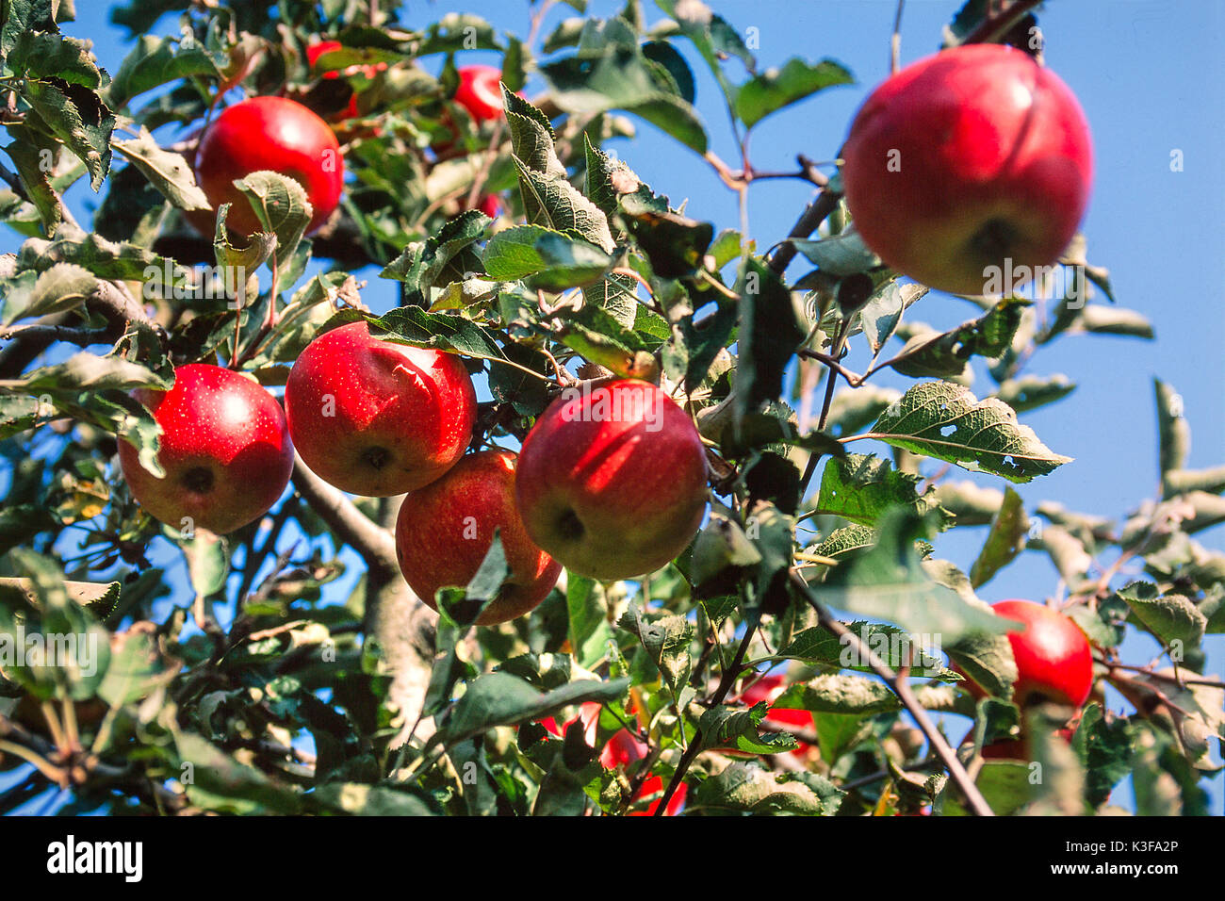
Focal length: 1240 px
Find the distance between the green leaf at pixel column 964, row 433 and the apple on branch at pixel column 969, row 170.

It comes to 12.4cm.

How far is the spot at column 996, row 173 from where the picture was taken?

It's 37.0cm away.

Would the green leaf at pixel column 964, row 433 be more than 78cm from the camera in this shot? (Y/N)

N

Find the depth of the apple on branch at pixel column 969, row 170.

The camera is 37.0cm from the apple on branch at pixel column 969, row 170.

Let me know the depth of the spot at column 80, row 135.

51.1cm, roughly.

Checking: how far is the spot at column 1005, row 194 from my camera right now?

Its depth is about 37.1cm.

